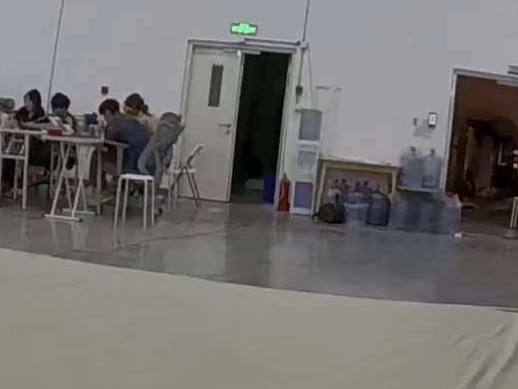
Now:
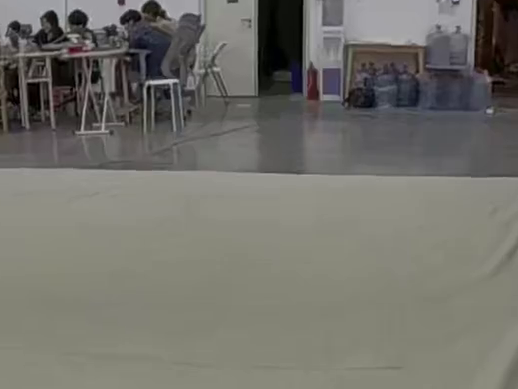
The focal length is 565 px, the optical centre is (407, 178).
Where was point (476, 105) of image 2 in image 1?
[445, 229]
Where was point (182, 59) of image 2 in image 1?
[159, 157]
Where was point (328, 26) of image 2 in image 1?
[304, 140]
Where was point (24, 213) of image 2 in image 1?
out of view
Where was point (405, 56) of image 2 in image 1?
[378, 175]
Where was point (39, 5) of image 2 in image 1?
[24, 82]
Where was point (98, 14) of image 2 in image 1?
[80, 101]
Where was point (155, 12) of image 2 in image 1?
[137, 106]
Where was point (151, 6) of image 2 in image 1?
[134, 100]
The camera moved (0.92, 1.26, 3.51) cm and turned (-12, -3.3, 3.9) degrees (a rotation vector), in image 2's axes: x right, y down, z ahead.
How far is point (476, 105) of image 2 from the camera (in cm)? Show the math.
Match in image 1: (445, 229)
Lens distortion: small
Corrected for the turn = (445, 229) rotated by (12, 3.3, -3.9) degrees = (478, 106)
Shift in x = 478 - 476 = 2 px, too small to triangulate
Depth by eye ≈ 652.3 cm
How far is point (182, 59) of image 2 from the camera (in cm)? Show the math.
Match in image 1: (159, 157)
Lens distortion: too large to triangulate
Depth by eye ≈ 507.2 cm
